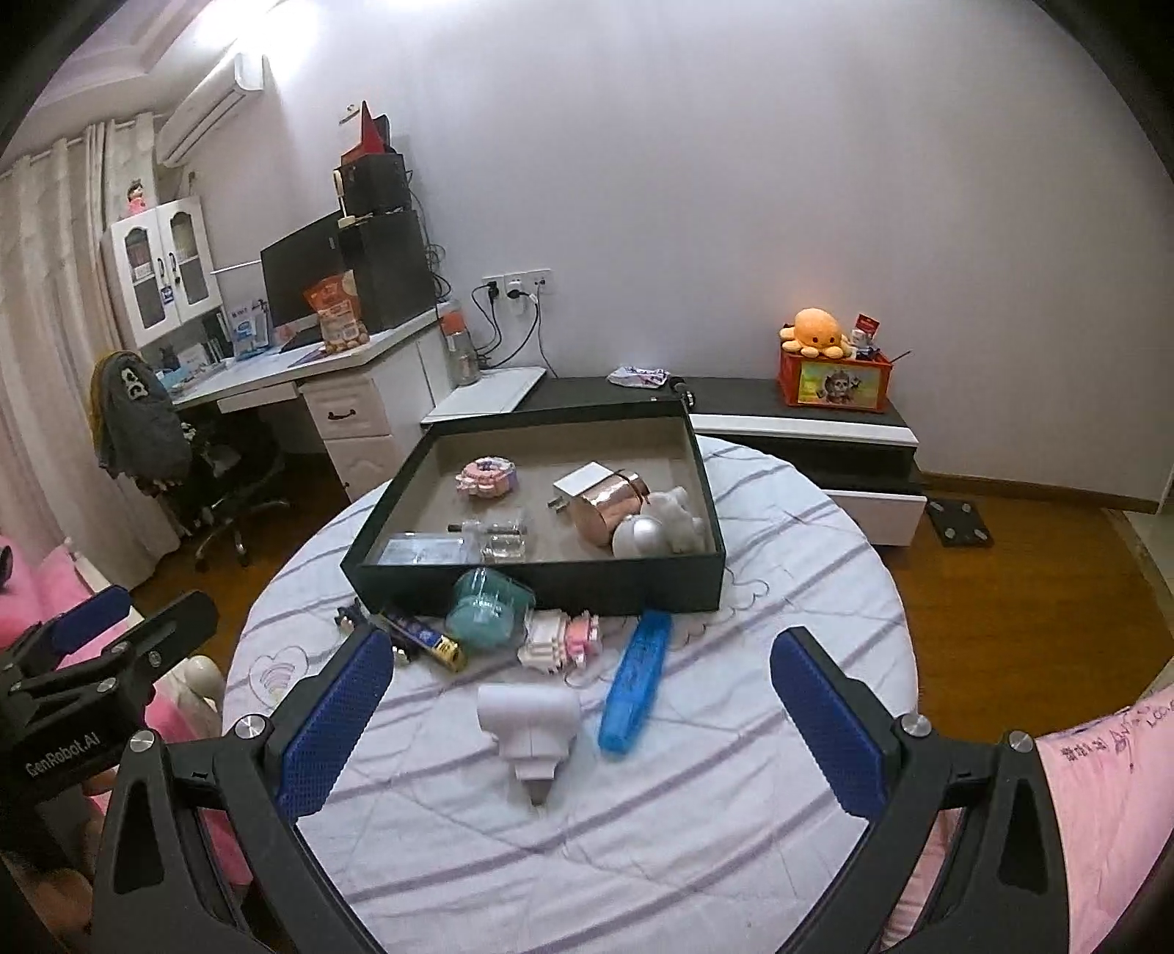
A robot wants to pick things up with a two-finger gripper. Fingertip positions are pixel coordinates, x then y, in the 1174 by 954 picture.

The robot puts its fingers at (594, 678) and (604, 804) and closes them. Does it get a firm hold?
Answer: No

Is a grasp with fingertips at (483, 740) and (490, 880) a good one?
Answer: No

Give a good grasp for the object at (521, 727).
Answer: [[481, 753], [599, 707]]

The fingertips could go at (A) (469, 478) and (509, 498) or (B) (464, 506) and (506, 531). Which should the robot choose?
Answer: A

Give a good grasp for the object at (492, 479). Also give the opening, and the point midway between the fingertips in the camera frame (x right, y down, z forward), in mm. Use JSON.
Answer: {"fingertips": [[453, 504], [526, 476]], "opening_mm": 80, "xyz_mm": [-88, -14, 449]}

